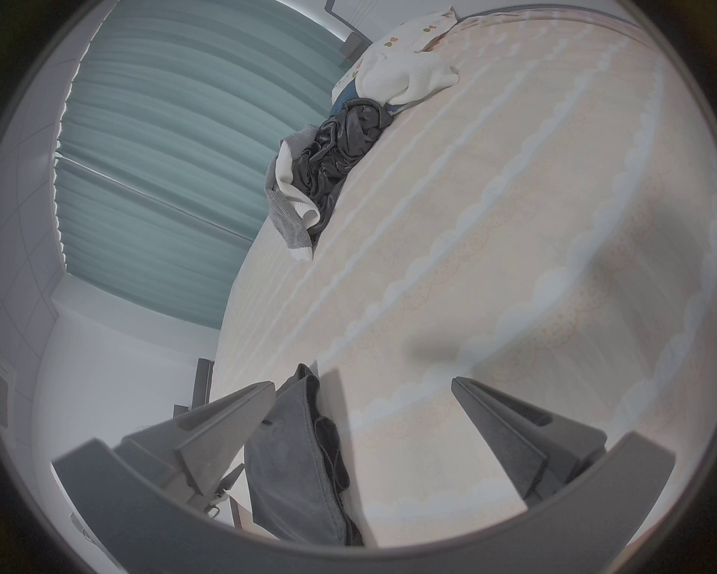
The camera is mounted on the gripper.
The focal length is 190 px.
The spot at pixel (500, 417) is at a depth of 5.1 centimetres.
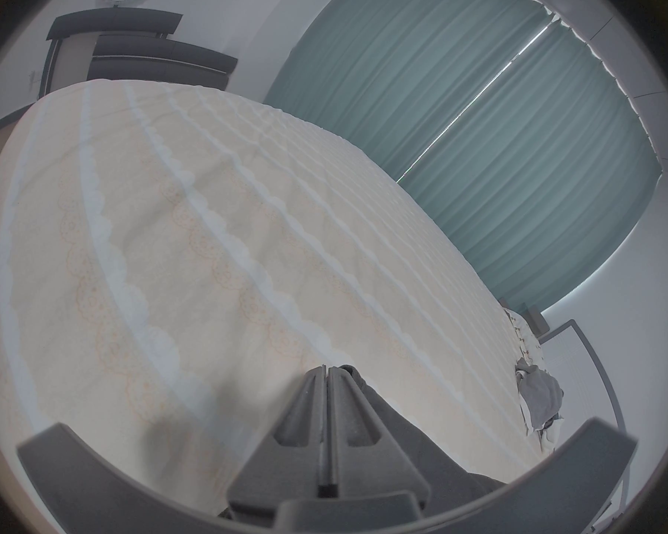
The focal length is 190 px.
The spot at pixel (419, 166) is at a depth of 131.1 centimetres.
